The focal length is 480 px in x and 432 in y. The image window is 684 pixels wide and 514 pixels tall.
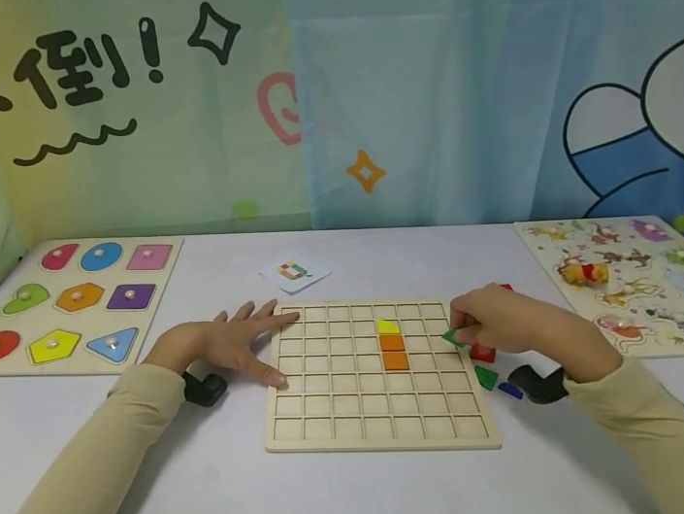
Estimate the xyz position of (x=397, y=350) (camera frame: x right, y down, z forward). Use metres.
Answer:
(0.061, 0.118, 0.550)

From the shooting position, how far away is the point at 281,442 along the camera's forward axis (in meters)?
0.45

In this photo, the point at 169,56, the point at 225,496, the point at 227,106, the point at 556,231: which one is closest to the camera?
the point at 225,496

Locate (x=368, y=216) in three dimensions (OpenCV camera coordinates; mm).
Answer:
(41, -72, 791)

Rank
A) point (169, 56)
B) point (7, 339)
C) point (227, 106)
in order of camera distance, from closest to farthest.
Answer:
1. point (7, 339)
2. point (169, 56)
3. point (227, 106)

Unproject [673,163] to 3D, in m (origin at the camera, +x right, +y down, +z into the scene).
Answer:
(0.459, -0.145, 0.724)

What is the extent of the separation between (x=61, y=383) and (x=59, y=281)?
20.1 cm

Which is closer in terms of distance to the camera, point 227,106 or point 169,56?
point 169,56

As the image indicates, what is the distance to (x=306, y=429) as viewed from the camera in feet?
1.52

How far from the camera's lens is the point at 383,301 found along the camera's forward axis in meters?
0.62

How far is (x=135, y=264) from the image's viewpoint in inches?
26.61

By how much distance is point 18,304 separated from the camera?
1.969 feet

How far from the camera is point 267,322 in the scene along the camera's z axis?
0.58 metres

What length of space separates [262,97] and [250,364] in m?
0.42

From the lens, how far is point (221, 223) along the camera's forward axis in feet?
2.56

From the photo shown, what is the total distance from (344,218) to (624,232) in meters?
0.41

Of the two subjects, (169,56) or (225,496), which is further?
(169,56)

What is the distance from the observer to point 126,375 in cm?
41.5

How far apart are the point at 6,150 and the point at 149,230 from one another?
0.771ft

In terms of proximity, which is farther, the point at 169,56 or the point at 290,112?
the point at 290,112

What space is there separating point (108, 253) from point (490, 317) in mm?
549

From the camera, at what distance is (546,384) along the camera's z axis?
1.440 ft

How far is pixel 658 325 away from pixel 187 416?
54.1 centimetres
